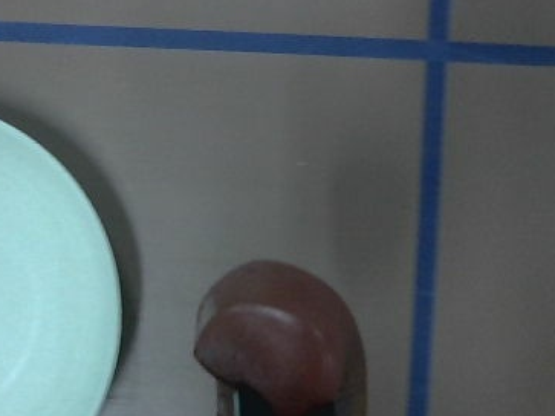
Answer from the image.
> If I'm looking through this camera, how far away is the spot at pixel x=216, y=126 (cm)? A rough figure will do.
35 cm
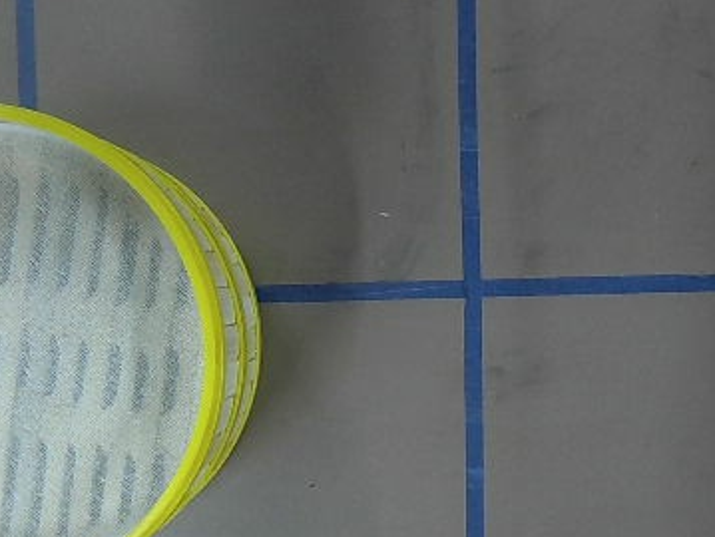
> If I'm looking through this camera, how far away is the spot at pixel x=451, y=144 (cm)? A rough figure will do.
51 cm
